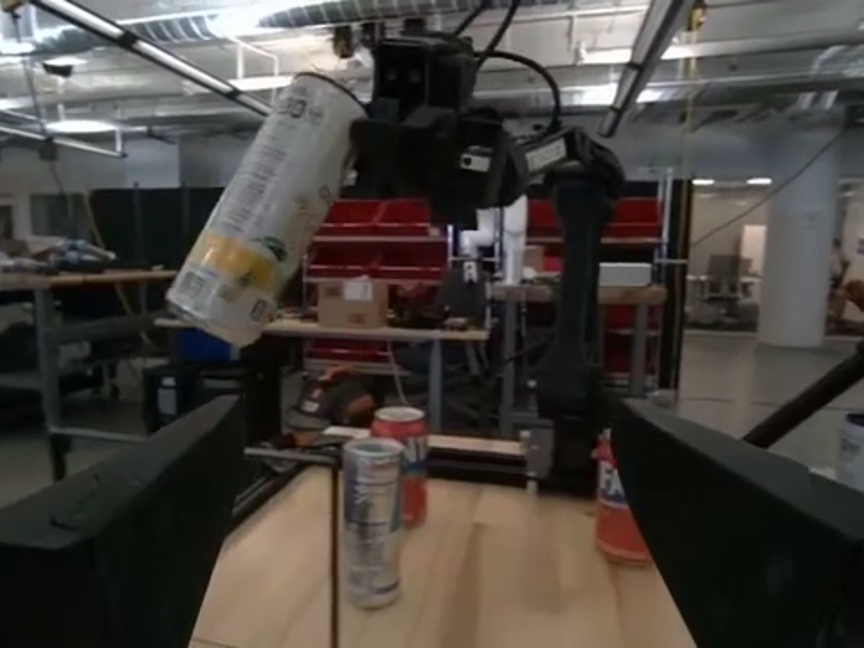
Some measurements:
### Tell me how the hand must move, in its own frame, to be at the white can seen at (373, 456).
left by 26 millimetres; down by 213 millimetres; forward by 329 millimetres

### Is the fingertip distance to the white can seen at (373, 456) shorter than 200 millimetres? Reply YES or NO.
NO

